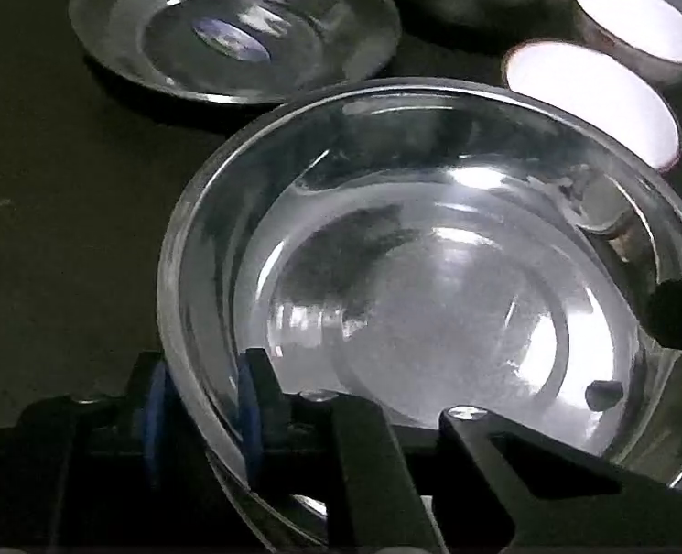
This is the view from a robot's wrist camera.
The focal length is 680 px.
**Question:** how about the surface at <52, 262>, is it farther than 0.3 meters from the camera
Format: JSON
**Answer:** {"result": false}

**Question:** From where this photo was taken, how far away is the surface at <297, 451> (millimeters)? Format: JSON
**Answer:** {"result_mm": 98}

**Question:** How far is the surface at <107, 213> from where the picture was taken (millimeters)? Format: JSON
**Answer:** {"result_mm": 244}

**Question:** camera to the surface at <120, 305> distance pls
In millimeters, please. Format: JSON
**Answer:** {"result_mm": 222}

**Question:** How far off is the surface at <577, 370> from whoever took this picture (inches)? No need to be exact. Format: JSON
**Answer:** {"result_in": 8}

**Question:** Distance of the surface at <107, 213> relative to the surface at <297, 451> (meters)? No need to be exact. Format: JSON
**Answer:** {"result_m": 0.17}

